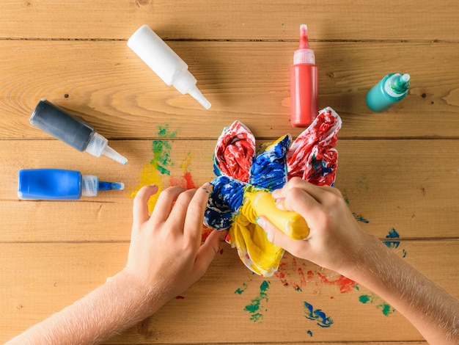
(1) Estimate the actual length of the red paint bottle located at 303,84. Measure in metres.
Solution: About 0.119 m.
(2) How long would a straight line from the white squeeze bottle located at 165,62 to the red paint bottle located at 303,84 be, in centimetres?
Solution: About 16.2 cm.
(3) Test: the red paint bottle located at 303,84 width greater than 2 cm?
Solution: Yes.
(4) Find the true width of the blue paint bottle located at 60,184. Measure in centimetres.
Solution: About 3.6 cm.
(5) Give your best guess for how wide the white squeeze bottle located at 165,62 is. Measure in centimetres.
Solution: About 3.2 cm.
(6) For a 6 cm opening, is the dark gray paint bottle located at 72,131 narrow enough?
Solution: Yes.
